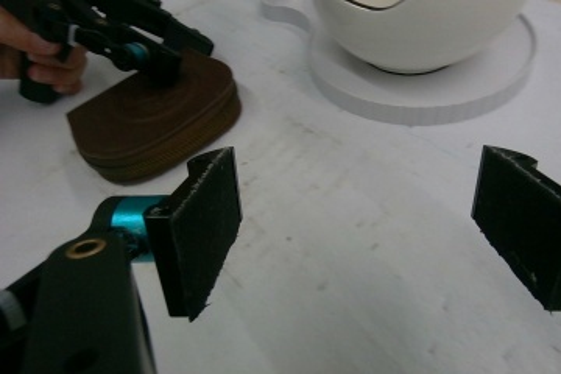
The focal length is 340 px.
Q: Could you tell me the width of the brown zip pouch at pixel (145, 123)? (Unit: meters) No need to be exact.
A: It's about 0.10 meters across.
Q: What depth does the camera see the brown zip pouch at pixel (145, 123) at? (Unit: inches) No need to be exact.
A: About 8 inches from the camera.
